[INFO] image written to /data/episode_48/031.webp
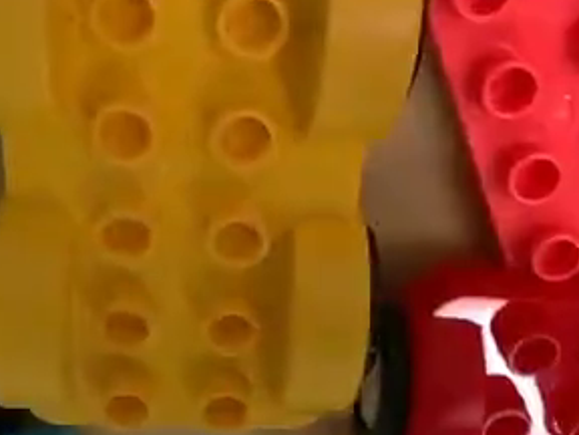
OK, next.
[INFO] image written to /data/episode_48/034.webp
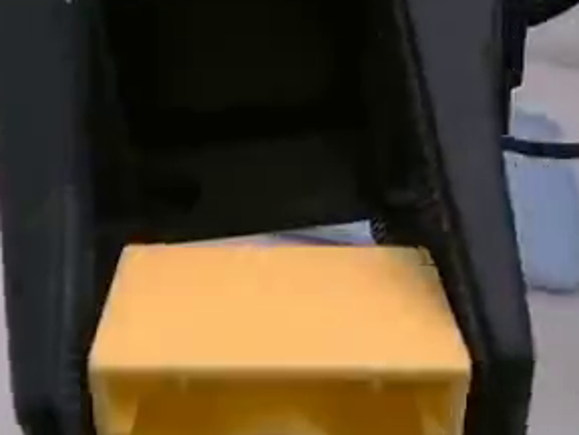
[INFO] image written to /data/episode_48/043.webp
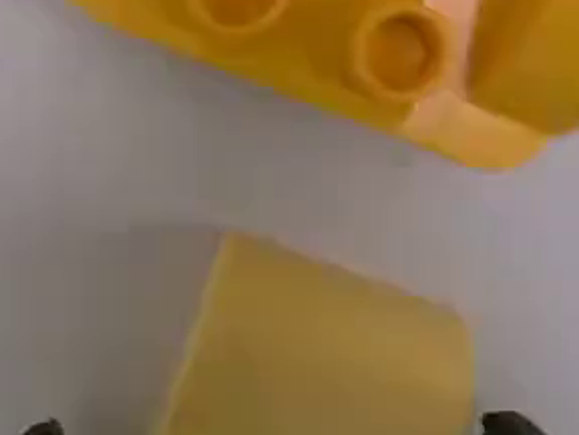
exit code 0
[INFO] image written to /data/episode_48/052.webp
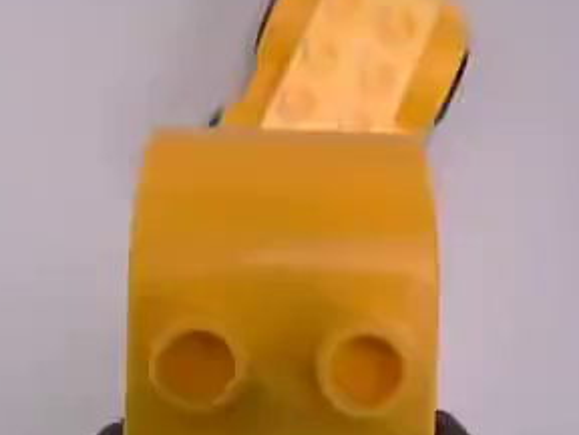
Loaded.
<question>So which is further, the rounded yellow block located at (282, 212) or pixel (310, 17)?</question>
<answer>Pixel (310, 17) is further away.</answer>
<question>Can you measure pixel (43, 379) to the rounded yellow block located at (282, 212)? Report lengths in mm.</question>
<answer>170 millimeters</answer>
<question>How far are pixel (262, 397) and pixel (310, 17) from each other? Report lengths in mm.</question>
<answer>Estimated: 154 millimeters.</answer>
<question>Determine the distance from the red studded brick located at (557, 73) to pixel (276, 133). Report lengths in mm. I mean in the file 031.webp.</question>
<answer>Straight line: 48 millimeters.</answer>
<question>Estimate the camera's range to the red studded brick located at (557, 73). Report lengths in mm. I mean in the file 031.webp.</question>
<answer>It's 122 millimeters away.</answer>
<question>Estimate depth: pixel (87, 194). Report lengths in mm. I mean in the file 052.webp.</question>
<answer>Depth: 239 millimeters.</answer>
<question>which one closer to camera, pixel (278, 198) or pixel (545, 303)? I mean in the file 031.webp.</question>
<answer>Pixel (278, 198) sits closer.</answer>
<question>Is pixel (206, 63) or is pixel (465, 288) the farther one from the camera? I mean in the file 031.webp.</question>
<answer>The farther one is pixel (465, 288).</answer>
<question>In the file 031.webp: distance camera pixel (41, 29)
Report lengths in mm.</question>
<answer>Looks like 92 millimeters.</answer>
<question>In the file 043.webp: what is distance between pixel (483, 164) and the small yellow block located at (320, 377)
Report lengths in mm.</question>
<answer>It's about 29 millimeters.</answer>
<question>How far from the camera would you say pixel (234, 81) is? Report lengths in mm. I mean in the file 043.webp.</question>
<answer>Maybe 94 millimeters.</answer>
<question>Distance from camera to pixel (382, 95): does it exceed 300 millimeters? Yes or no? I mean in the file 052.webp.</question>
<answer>no</answer>
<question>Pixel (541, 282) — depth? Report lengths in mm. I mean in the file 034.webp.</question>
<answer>I'd say 545 millimeters.</answer>
